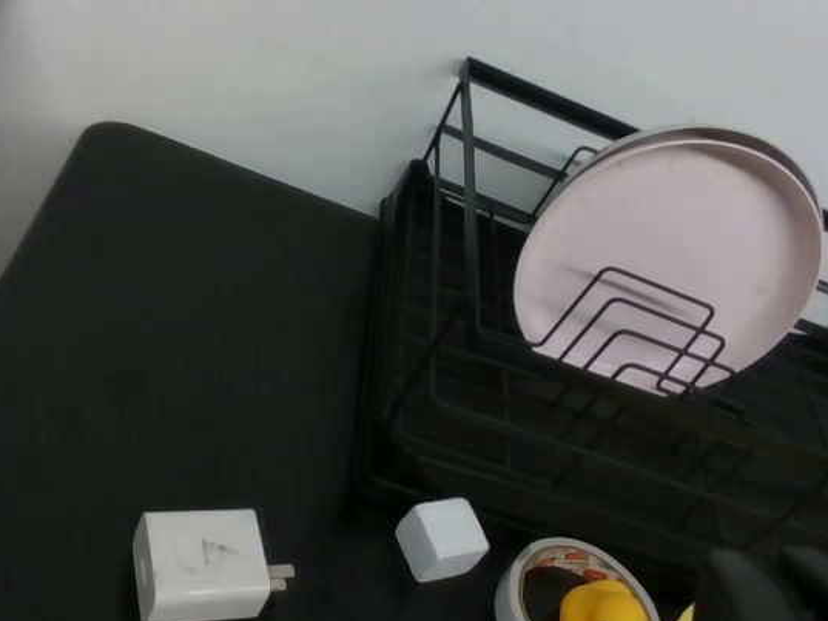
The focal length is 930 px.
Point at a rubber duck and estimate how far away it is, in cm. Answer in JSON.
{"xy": [602, 617], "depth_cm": 49.6}
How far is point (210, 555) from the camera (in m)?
0.439
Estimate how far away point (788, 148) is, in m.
0.726
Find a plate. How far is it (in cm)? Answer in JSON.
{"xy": [686, 239], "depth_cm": 61.6}
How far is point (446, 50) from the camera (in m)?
0.679
